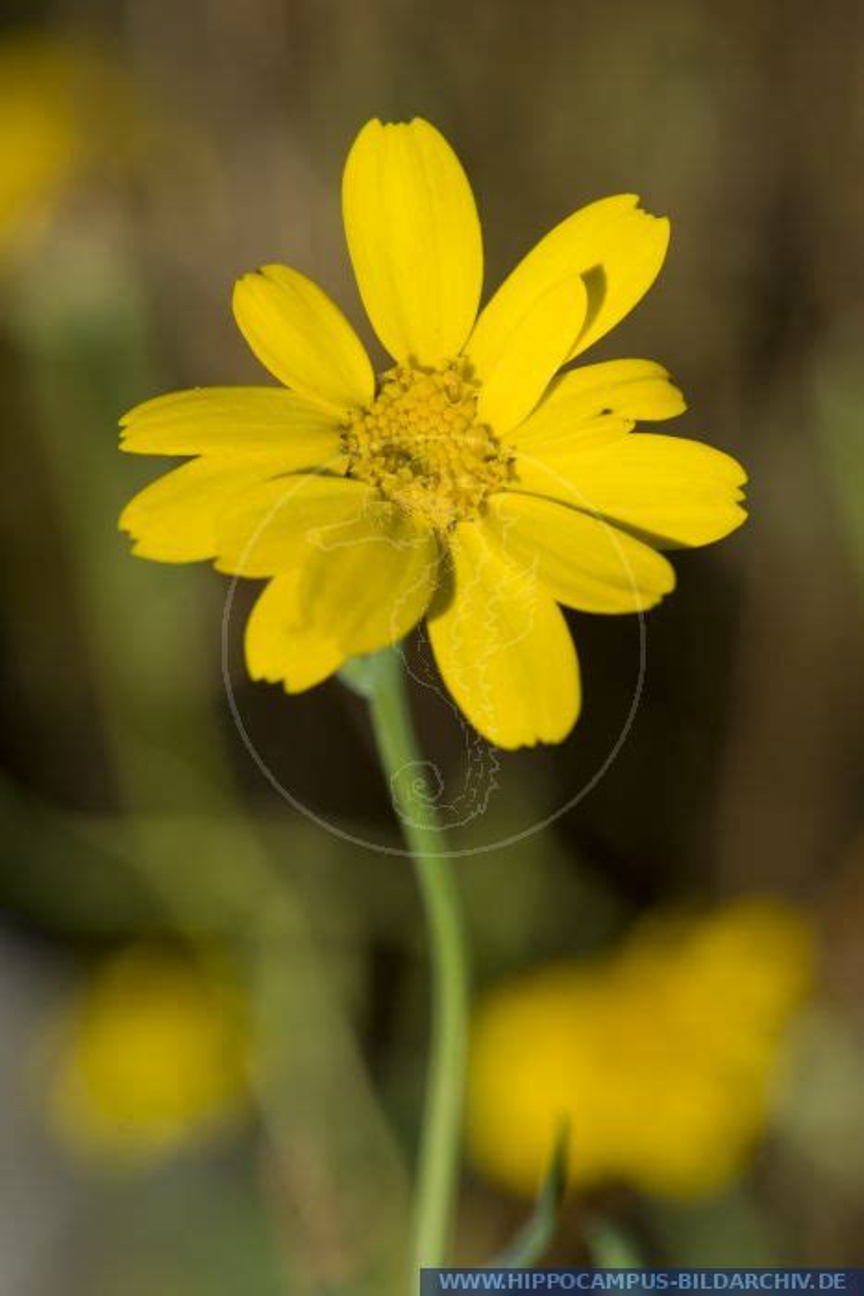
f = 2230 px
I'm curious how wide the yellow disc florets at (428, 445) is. 11 mm
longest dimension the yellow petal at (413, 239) 16 mm
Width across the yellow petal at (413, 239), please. 8 mm
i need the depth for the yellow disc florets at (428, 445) 146 mm
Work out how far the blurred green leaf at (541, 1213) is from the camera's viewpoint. 157 mm
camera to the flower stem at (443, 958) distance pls 152 mm
